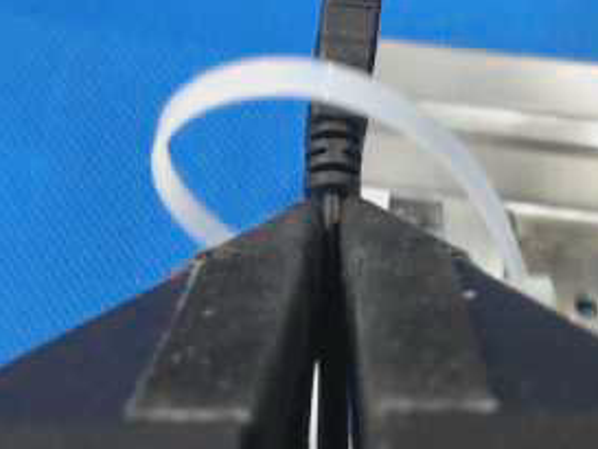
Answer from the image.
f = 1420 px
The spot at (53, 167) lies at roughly 220 mm from the camera.
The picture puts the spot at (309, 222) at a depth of 144 mm.
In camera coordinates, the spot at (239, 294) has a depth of 119 mm.
